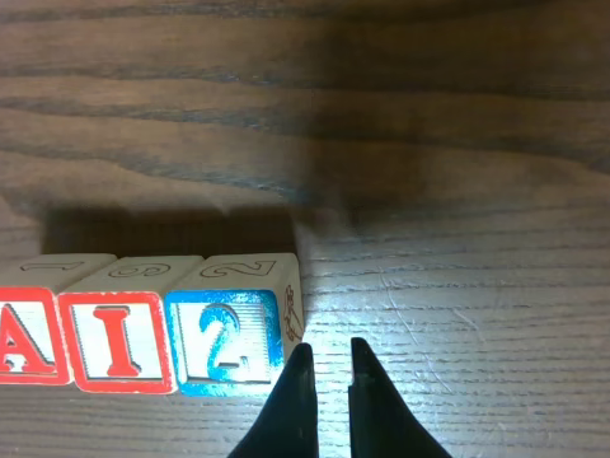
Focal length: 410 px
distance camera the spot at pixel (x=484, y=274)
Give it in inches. 4.7
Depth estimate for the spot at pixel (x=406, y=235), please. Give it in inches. 4.8
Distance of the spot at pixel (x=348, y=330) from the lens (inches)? 5.2
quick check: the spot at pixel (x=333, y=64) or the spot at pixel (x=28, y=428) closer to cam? spot at pixel (x=333, y=64)
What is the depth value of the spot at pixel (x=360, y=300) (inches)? 5.0
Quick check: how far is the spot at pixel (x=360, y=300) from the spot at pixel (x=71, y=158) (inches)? 4.0
